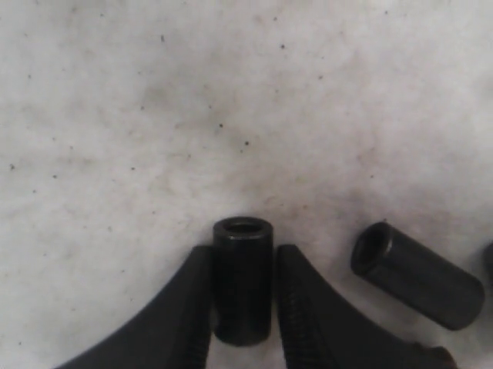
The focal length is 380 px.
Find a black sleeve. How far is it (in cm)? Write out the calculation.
Location: (243, 280)
Endpoints: (243, 217), (243, 346)
Apparent span = 346 - 217 = 129 px
True span ~ 3.7 cm
Distance = focal length * true span / apparent span = 380 * 3.7 / 129 = 10.9 cm
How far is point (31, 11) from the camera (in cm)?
10.4
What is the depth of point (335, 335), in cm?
7.0
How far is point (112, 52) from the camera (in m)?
0.107
